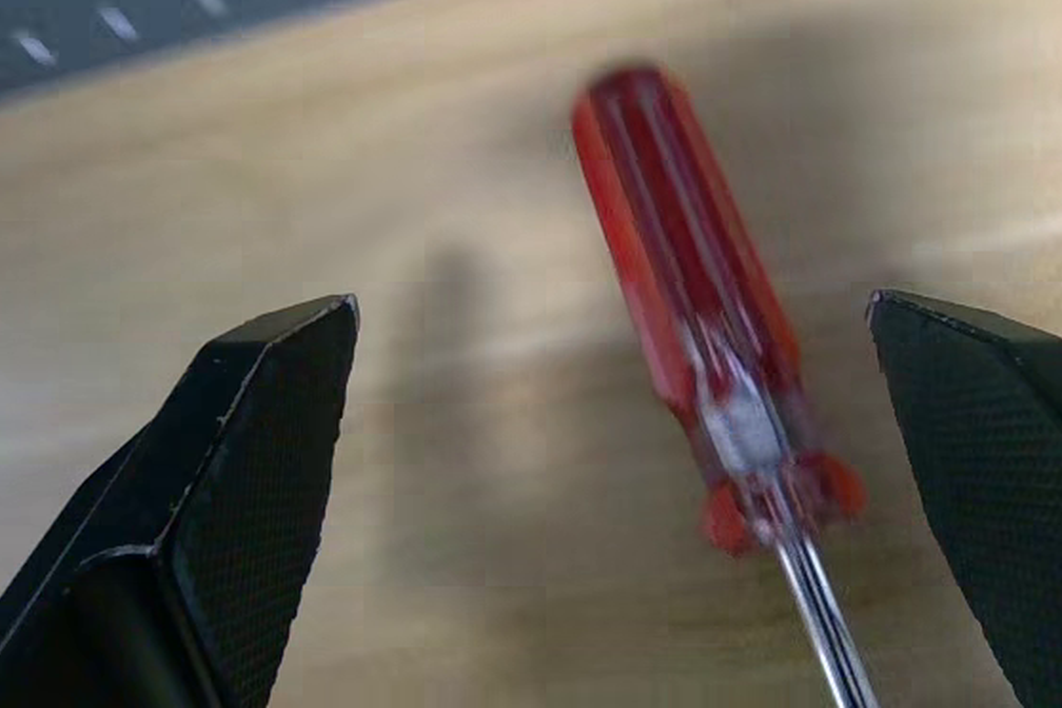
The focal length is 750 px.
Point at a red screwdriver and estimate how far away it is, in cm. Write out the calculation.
Position in the image: (699, 311)
Edges: (677, 418), (801, 363)
Size in pixels = sqrt((801 - 677)**2 + (418 - 363)**2) = 136 px
True size ~ 2.1 cm
Distance = focal length * true size / size in pixels = 750 * 2.1 / 136 = 11.6 cm
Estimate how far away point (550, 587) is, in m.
0.12
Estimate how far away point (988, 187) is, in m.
0.14
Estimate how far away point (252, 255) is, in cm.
16.4
